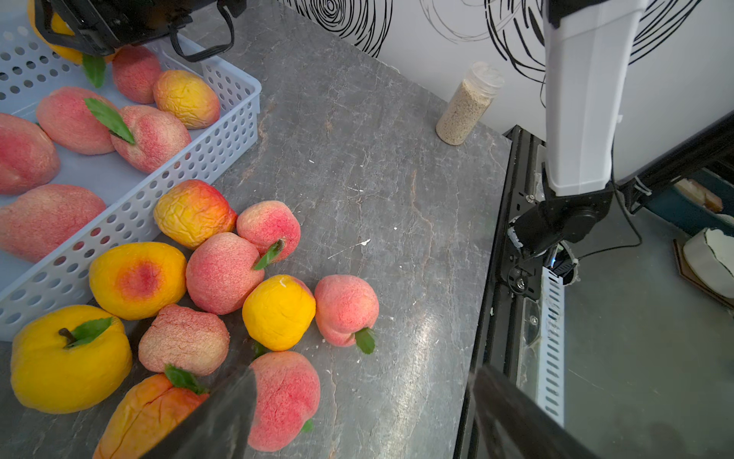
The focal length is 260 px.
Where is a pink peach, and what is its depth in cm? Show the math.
Location: (348, 306)
Opposite edges: (316, 310), (378, 310)
Span in pixels = 378 - 316 = 62 px
Physical span ≈ 6.3 cm
Distance = focal length · physical span / span in pixels = 260 · 6.3 / 62 = 26.4 cm
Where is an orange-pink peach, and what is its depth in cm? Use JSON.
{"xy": [184, 340], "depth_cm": 21.3}
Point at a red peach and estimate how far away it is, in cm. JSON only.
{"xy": [223, 278], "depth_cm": 23.3}
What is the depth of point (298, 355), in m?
0.239
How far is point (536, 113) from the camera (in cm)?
58.6
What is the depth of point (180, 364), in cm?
21.0
